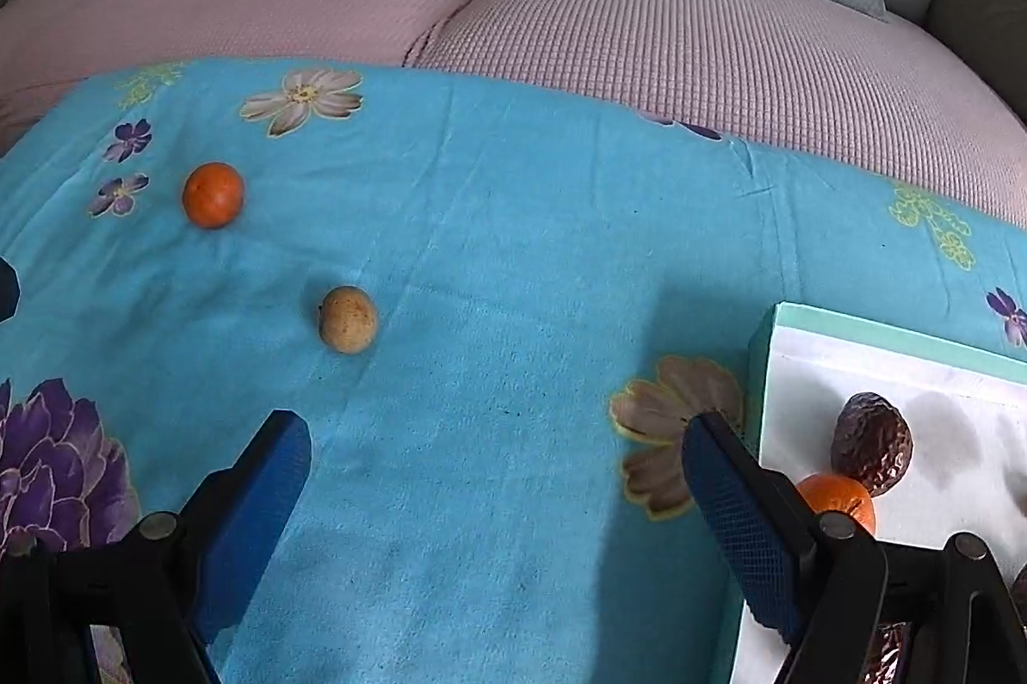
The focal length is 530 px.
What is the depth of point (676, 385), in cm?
19.8
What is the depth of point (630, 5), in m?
0.437
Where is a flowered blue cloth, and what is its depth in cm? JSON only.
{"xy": [496, 286], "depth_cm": 22.8}
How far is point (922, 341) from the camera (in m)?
0.173
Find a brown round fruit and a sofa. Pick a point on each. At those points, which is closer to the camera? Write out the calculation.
Brown round fruit: at (347, 318), depth ~ 19.7 cm
Sofa: at (668, 46), depth ~ 38.6 cm
Compare the depths: 19.7 < 38.6
Closer to the camera: brown round fruit
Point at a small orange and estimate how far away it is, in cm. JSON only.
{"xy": [213, 194], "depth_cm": 24.2}
